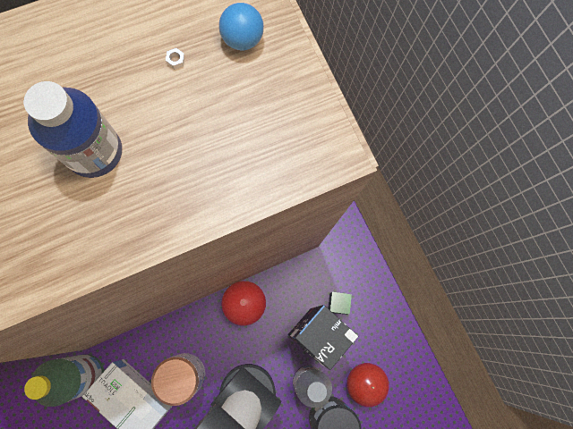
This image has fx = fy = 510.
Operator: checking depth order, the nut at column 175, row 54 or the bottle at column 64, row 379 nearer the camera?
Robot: The nut is the nearer one.
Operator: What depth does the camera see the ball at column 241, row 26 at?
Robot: I'd estimate 18.2 in.
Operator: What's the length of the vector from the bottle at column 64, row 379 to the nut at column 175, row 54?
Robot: 20.4 in
